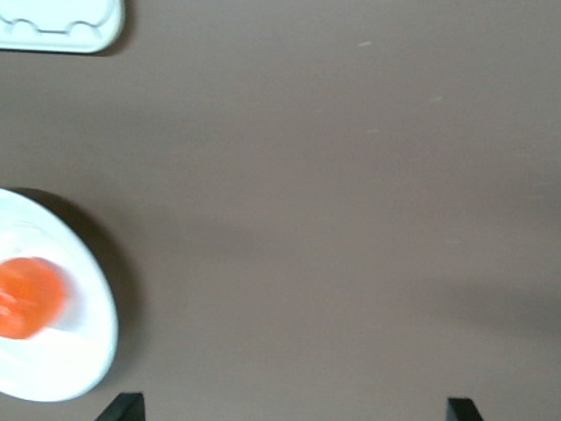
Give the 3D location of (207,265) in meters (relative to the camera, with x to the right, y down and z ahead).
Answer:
(-0.064, 0.050, 0.469)

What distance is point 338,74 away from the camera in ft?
1.265

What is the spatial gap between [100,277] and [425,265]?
0.922ft

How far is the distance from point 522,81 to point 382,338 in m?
0.237

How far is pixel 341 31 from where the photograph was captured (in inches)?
14.80

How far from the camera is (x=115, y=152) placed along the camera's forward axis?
465 mm

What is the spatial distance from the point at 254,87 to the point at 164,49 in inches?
3.15

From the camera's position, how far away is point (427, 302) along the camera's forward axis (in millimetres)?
415

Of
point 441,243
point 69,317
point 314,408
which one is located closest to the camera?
point 441,243

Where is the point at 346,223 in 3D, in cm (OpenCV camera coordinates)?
(5.5, 1.1, 41.7)

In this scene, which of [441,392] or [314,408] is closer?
[441,392]

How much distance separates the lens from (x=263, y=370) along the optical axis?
0.484 meters

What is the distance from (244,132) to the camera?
1.384 feet

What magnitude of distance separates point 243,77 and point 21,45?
0.641 ft

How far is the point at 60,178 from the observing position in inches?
19.34

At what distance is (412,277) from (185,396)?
0.267 m

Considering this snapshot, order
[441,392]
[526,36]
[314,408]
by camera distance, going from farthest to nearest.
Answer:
1. [314,408]
2. [441,392]
3. [526,36]

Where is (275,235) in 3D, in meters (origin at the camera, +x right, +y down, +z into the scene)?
(-0.004, 0.022, 0.440)

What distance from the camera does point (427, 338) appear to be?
1.389 feet

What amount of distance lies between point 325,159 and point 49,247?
281mm

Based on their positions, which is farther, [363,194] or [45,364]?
[45,364]

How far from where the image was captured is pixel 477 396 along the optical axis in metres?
0.425

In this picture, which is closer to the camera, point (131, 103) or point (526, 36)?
point (526, 36)
